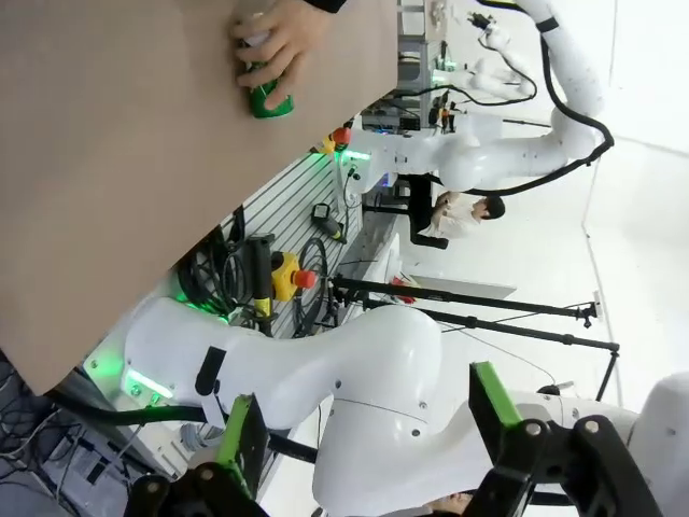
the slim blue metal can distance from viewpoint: No slim blue metal can in this image.
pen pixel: No pen in view.
